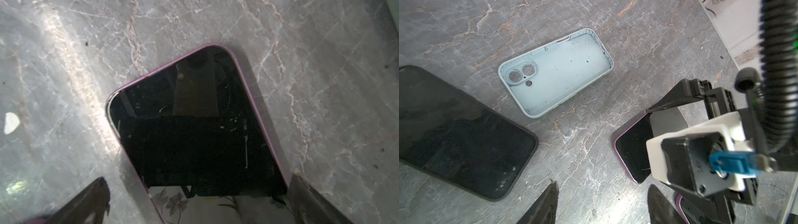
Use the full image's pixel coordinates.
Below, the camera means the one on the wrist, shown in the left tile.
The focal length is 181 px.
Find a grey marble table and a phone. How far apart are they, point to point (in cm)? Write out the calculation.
Grey marble table: at (45, 28), depth ≈ 9.8 cm
Phone: at (191, 131), depth ≈ 10.3 cm
Gap in the image plane ≈ 9.6 cm
Depth gap = 10.3 − 9.8 = 0.5 cm
Distance = √(gap in the image plane² + depth gap²) = √(9.6² + 0.5²) = 9.6 cm
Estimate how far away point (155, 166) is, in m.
0.11
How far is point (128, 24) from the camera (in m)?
0.10
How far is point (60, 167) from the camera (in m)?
0.11
